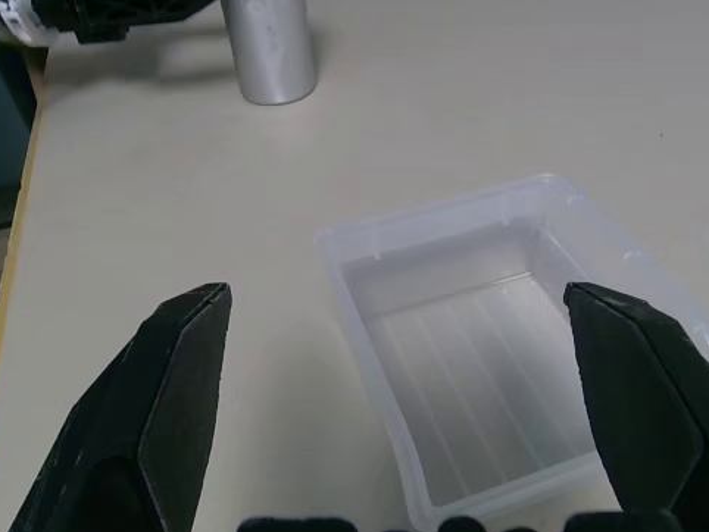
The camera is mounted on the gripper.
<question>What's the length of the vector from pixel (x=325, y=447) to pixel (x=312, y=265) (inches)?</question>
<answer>Estimated: 3.8 inches.</answer>
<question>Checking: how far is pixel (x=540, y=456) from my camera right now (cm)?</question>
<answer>Depth: 19.0 centimetres.</answer>
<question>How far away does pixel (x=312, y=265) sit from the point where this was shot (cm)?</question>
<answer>Approximately 27.3 centimetres.</answer>
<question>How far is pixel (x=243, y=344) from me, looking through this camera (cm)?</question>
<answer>Maybe 24.1 centimetres.</answer>
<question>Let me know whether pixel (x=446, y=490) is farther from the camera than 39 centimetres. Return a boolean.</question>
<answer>False</answer>
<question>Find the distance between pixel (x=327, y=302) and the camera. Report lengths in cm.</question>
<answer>The camera is 25.6 centimetres from pixel (x=327, y=302).</answer>
